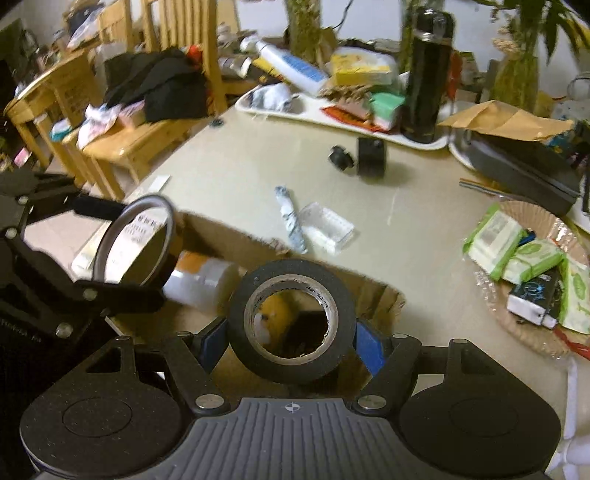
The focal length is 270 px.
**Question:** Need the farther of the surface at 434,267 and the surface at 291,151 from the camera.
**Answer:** The surface at 291,151.

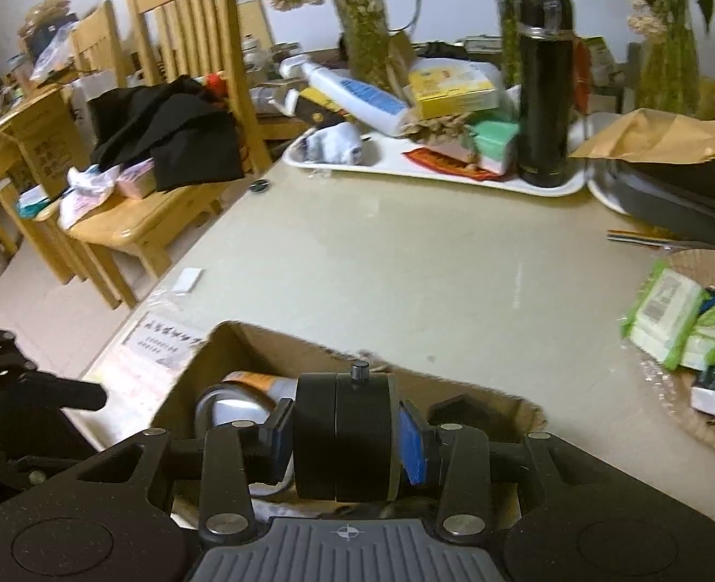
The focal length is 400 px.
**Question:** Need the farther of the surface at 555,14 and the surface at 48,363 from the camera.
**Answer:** The surface at 48,363.

